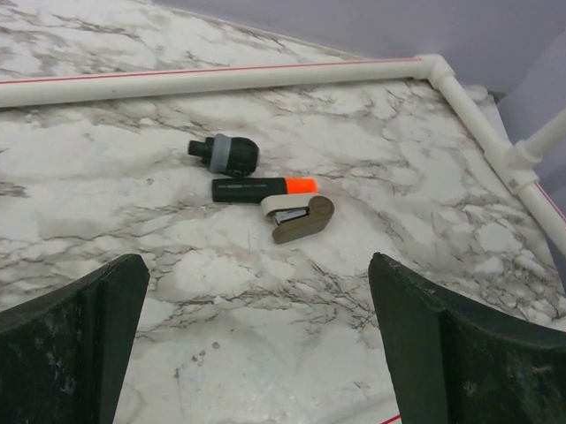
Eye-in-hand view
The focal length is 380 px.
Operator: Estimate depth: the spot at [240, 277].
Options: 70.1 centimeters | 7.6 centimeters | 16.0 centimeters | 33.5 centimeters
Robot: 33.5 centimeters
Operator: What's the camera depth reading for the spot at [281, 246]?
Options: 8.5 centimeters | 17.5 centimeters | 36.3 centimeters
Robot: 36.3 centimeters
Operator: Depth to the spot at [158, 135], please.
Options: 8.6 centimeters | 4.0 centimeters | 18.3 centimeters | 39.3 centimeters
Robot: 39.3 centimeters
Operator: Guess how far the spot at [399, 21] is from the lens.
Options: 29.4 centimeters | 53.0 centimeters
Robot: 53.0 centimeters
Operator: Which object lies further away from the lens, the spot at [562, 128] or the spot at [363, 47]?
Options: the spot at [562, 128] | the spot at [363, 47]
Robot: the spot at [363, 47]
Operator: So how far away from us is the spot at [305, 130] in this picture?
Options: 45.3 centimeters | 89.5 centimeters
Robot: 45.3 centimeters
